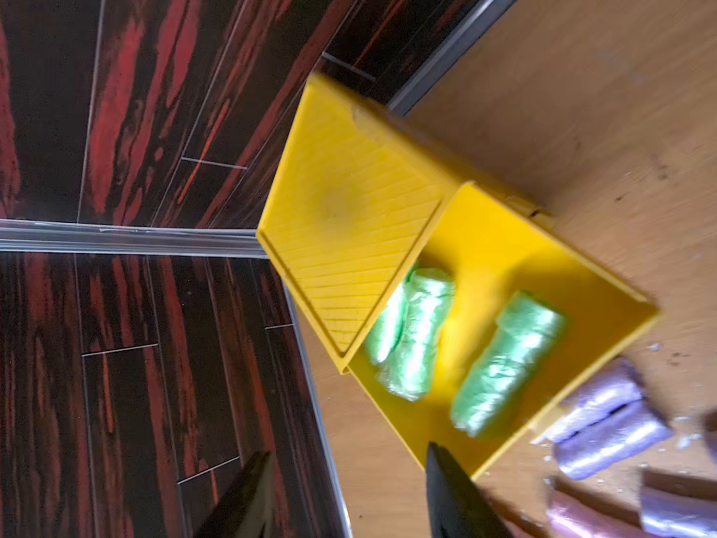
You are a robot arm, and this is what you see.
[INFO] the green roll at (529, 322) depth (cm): 22
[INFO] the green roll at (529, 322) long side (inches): 4
